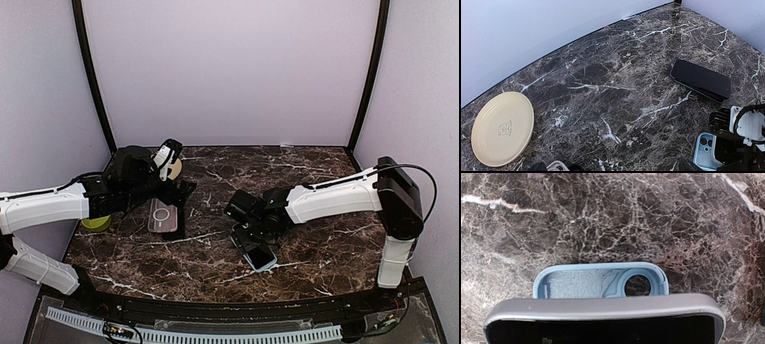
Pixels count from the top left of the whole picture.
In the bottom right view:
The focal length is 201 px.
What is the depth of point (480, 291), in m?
0.113
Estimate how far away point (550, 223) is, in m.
0.115
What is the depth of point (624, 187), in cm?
11.7
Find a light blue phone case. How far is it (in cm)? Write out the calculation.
Location: (600, 281)
Edges: (534, 283), (666, 278)
Apparent size = sqrt((666 - 534)^2 + (283 - 278)^2) = 132 px
Actual size: about 7.8 cm
Depth = focal length * actual size / apparent size = 201 * 7.8 / 132 = 11.9 cm
